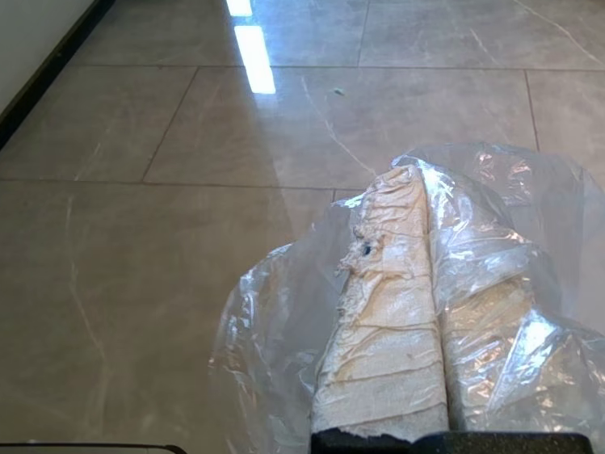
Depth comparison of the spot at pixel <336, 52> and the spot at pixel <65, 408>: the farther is the spot at pixel <336, 52>.
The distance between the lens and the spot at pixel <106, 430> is 32 inches.
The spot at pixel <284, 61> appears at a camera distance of 52 inches.
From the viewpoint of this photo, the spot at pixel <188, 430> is 31 inches away.
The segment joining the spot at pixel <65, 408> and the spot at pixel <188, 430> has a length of 8 inches.
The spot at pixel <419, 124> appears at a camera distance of 44 inches.
